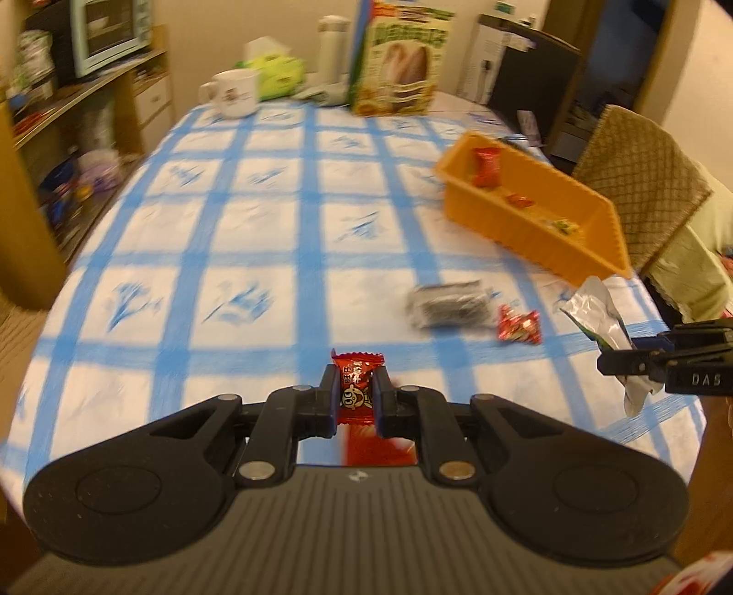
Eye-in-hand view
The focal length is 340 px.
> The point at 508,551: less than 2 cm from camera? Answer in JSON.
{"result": false}
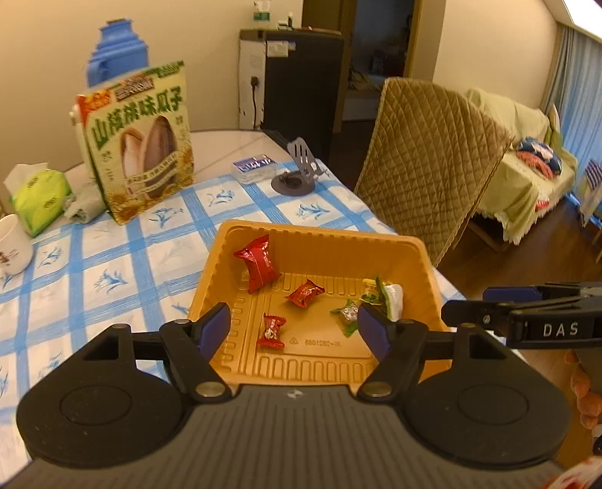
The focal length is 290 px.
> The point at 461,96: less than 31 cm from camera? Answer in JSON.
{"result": false}
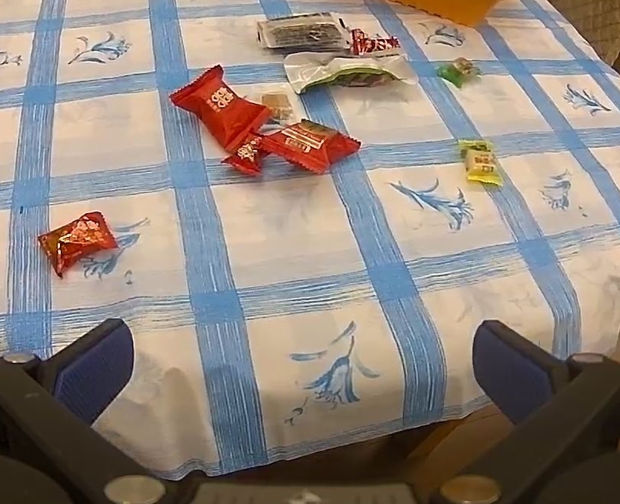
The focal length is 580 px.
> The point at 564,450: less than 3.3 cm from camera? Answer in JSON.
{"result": false}
